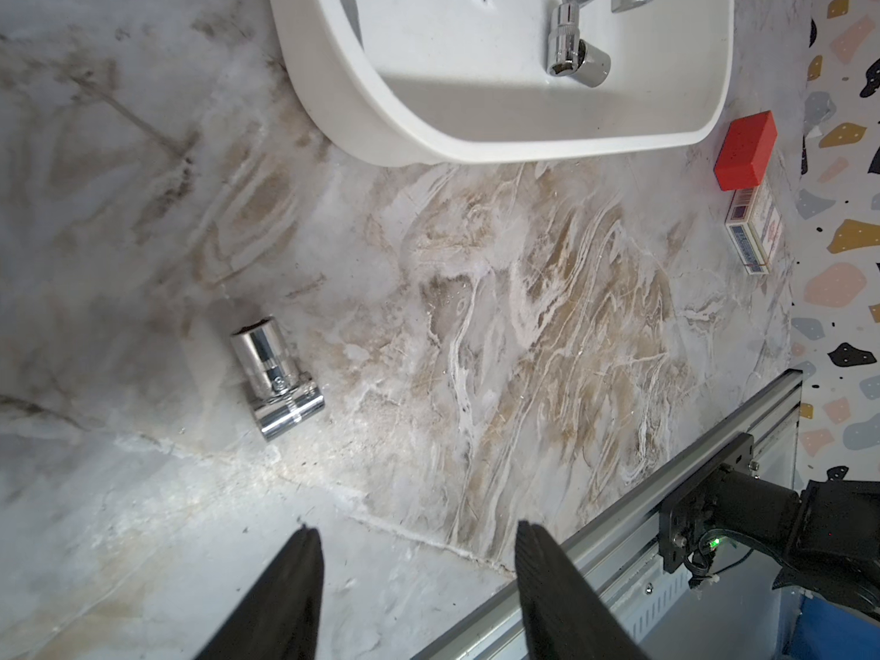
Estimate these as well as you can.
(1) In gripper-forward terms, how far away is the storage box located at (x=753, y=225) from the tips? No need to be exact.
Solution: 0.31 m.
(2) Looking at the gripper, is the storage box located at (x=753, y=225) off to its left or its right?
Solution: Right.
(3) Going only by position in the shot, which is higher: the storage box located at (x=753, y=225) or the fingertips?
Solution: The storage box located at (x=753, y=225).
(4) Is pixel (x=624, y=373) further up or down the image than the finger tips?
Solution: Up.
